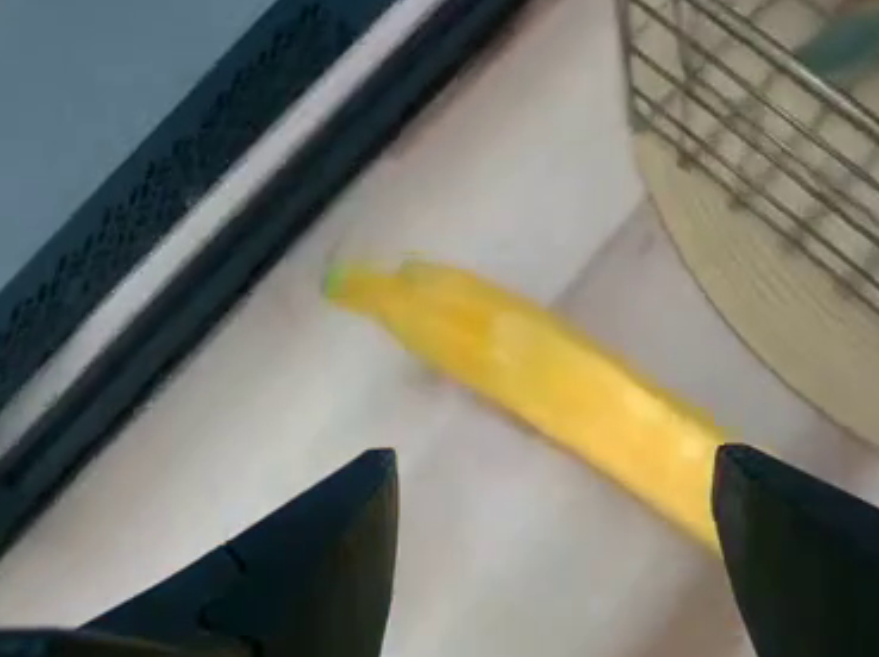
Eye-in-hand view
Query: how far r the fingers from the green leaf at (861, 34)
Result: The fingertips are 28.9 cm from the green leaf at (861, 34).
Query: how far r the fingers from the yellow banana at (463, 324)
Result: The fingertips are 13.7 cm from the yellow banana.
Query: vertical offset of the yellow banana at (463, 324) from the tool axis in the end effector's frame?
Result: In the gripper's frame, the vertical correction needed to align with the yellow banana at (463, 324) is 2.1 cm down.
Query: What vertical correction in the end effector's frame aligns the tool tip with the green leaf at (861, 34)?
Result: The up/down move of the end effector in its own frame that lines it up with the green leaf at (861, 34) is 6.9 cm up.
